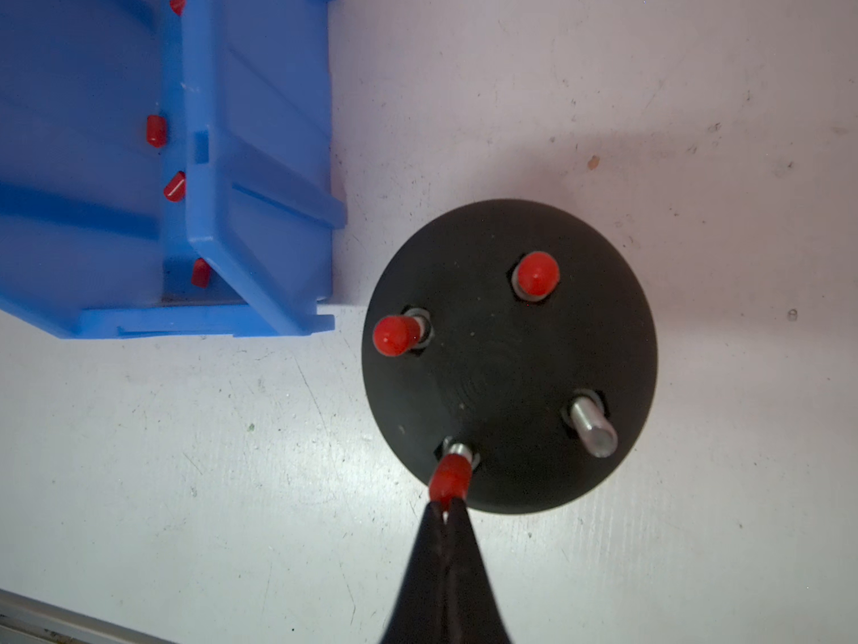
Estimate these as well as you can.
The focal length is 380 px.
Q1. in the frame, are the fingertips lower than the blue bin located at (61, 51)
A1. Yes.

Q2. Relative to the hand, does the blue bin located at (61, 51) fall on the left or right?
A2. The blue bin located at (61, 51)? left.

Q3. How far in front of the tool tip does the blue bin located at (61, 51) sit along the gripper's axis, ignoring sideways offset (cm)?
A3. Looks like 18.8 cm.

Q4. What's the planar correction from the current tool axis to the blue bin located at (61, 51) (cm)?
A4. The gripper should go 22.3 cm left and 11.0 cm up.

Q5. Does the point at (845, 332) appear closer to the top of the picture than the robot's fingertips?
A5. Yes.

